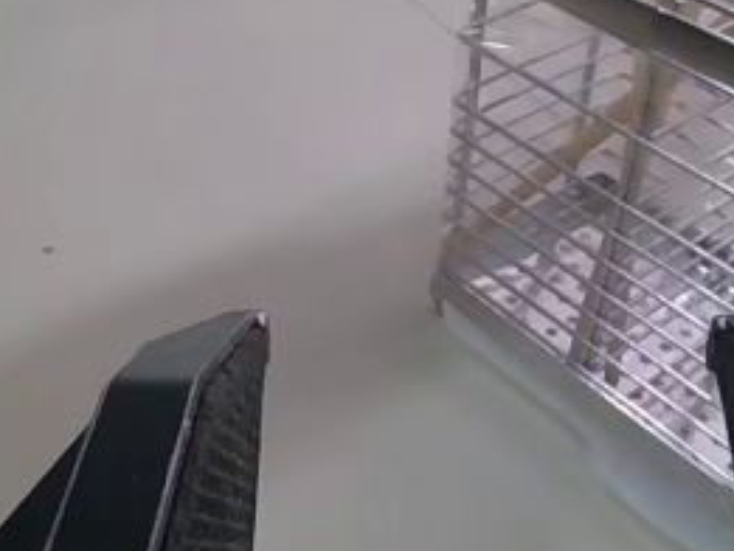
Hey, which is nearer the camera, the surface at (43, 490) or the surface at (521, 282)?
surface at (43, 490)

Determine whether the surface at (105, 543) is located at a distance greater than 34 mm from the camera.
yes

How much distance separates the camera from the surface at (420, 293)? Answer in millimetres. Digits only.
374

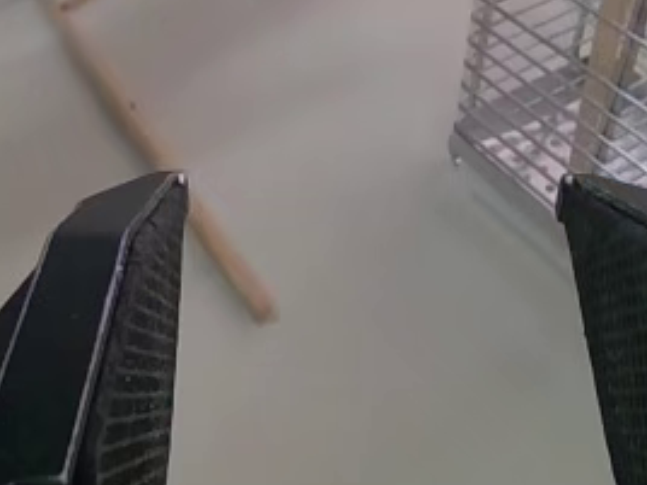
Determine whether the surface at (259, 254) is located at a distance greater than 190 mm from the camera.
yes

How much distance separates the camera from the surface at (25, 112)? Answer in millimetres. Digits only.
389

